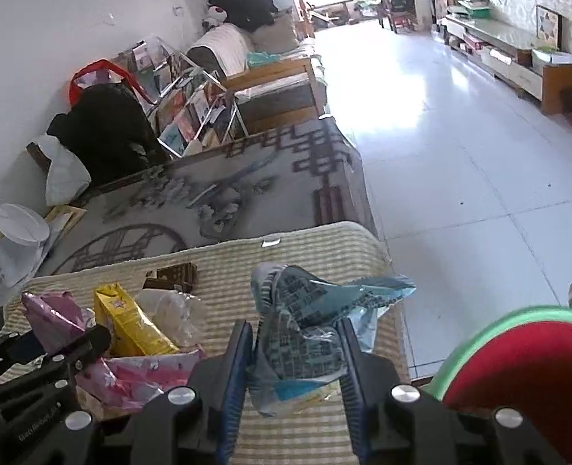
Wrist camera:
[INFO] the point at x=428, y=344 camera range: 103.6cm
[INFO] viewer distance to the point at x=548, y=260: 108.0cm
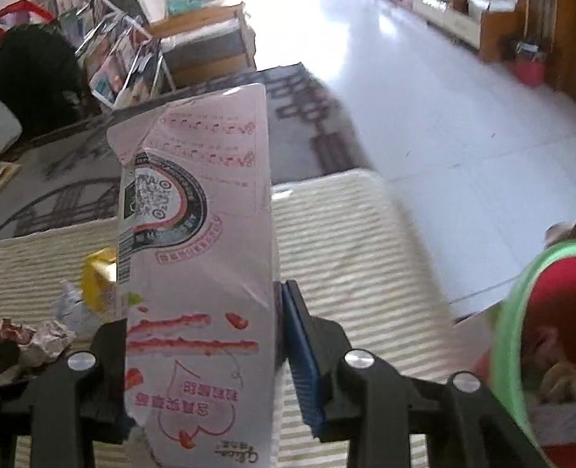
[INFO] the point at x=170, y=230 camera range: 8.9cm
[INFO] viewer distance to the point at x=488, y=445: 5.9cm
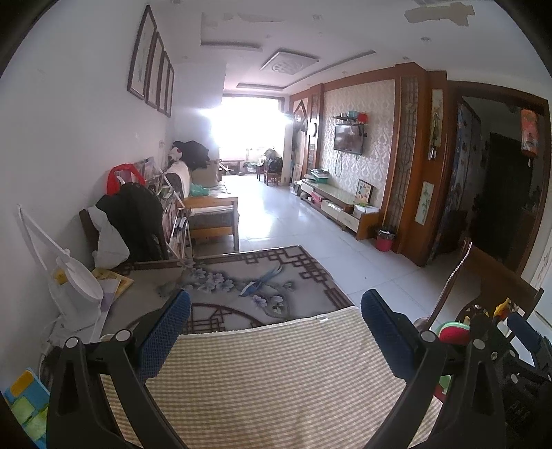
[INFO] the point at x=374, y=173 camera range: 266.4cm
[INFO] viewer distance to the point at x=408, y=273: 195.2cm
